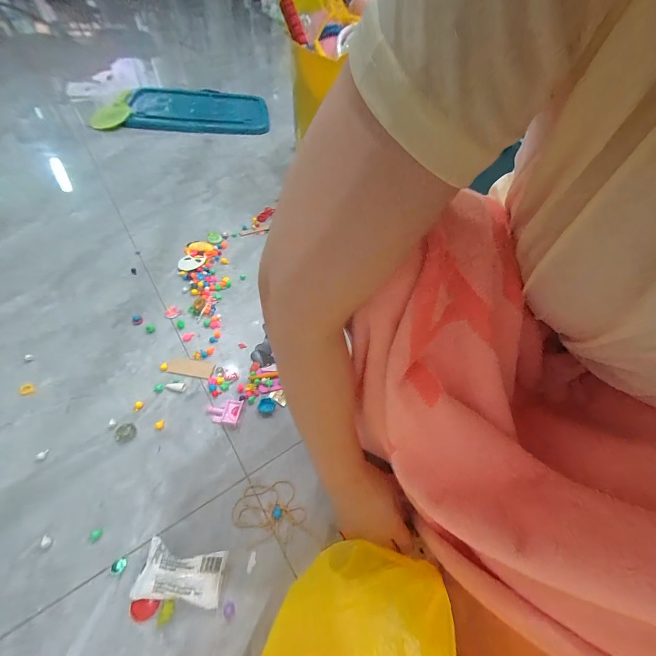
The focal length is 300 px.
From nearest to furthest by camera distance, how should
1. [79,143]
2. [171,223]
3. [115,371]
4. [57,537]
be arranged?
[57,537] → [115,371] → [171,223] → [79,143]

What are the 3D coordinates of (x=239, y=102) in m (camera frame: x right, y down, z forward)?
(-0.386, -0.990, 1.301)

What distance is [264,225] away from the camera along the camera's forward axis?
809 mm

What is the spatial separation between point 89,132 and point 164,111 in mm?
286

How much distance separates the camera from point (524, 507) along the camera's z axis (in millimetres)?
199

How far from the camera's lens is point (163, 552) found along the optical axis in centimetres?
36.0

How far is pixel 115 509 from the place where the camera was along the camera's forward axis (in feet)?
1.322

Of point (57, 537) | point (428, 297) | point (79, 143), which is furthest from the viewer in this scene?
point (79, 143)

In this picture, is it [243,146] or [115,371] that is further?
[243,146]

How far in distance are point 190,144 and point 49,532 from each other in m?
1.174

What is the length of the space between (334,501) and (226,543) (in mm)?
174

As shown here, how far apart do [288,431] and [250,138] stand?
1.143m

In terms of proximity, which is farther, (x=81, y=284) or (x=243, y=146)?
(x=243, y=146)

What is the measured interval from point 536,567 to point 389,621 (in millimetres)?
160

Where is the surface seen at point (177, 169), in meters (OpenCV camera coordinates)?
(-0.489, -0.516, 0.964)

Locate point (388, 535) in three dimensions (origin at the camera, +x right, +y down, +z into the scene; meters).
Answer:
(0.073, 0.249, 0.356)

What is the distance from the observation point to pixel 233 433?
475 mm

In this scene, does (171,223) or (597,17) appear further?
(171,223)

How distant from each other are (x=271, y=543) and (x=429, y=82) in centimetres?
49.1

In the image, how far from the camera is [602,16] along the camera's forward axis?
0.105 m

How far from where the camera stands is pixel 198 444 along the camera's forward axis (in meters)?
0.462

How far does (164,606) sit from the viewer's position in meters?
0.348

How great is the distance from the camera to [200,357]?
557mm
